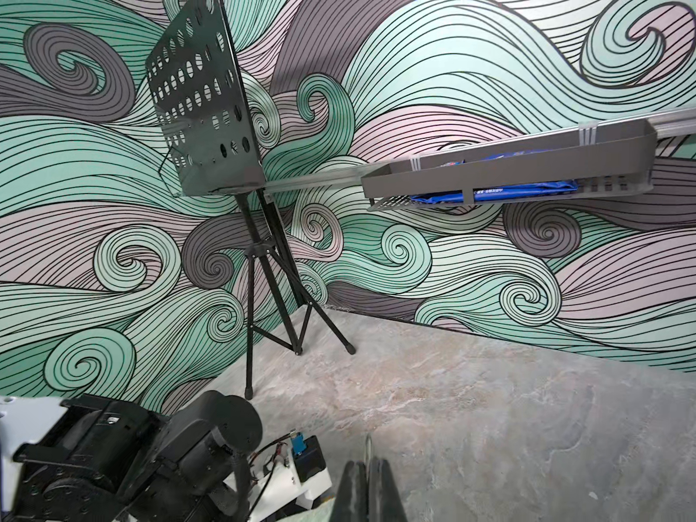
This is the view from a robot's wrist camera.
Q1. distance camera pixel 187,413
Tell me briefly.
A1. Along the camera's viewing axis, pixel 187,413 is 27.5 centimeters out.

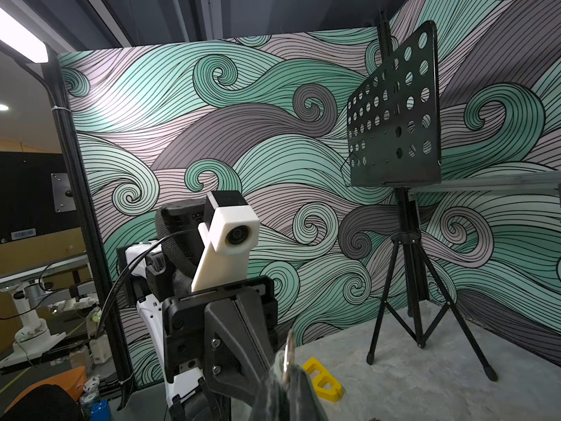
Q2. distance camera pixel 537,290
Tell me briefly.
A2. Along the camera's viewing axis, pixel 537,290 is 56.2 centimeters out.

